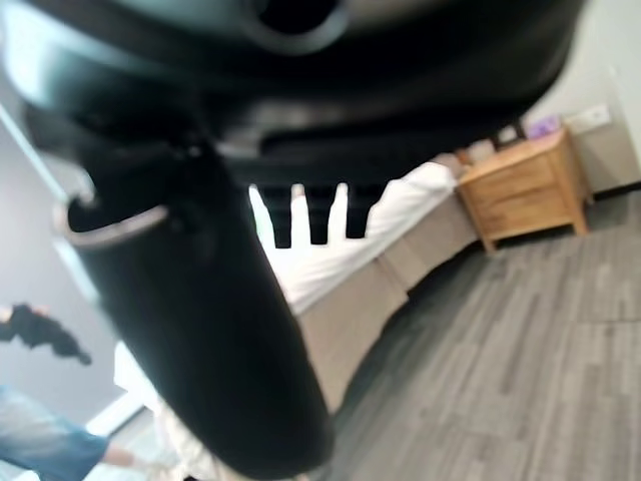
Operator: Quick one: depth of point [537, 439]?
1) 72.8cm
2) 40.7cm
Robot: 1
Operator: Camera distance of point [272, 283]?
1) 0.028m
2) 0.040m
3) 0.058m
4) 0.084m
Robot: 4
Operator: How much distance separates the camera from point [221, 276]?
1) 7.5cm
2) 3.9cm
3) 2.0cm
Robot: 1
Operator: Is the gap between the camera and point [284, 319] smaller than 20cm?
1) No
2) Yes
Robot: 2
